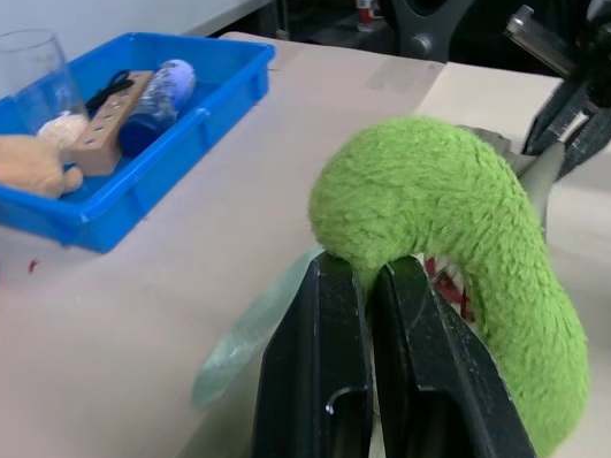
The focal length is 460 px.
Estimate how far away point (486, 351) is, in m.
0.071
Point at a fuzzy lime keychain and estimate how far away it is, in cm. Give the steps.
Pixel: (460, 224)
Edge pixels: (347, 142), (588, 371)
Size in the image = √((588 - 347)² + (371 - 142)²) = 332 px
Real size ≈ 7.0 cm
Distance = focal length × real size / size in the image = 460 × 7.0 / 332 = 9.7 cm
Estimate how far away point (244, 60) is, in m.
0.587
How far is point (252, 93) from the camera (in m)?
0.555
